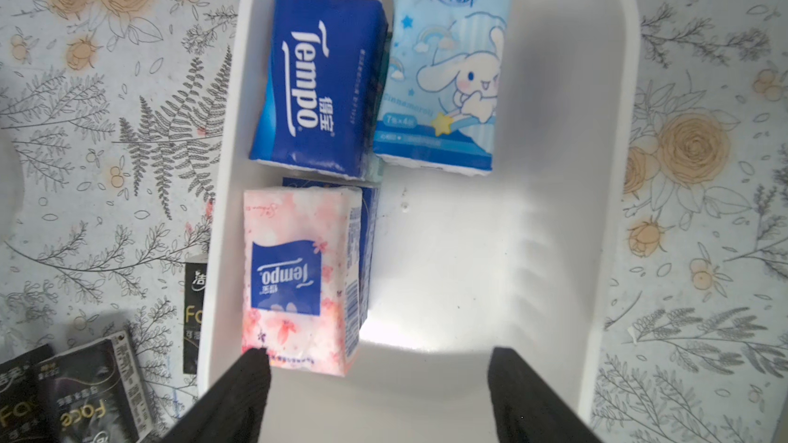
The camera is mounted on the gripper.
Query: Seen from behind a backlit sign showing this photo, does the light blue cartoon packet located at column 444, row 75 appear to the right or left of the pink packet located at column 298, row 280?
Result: Left
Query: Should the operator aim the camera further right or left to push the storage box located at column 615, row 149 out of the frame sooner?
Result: Left
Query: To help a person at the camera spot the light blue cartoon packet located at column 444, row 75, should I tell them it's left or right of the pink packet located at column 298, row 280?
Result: Right
